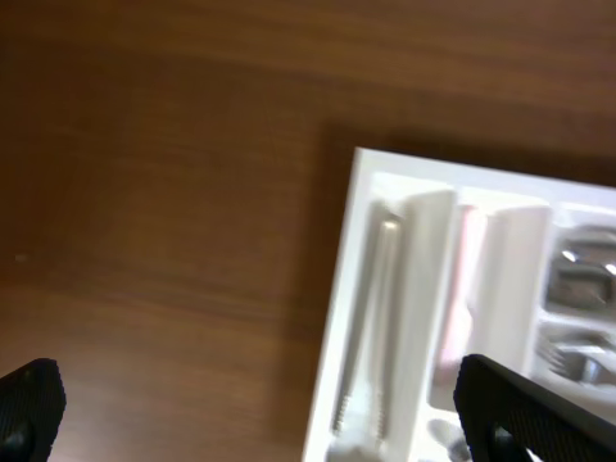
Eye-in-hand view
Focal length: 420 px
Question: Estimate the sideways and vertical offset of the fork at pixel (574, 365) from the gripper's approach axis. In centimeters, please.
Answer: Shift 29.9 cm to the right and 21.7 cm down.

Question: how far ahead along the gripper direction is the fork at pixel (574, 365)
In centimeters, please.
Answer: About 23.0 cm.

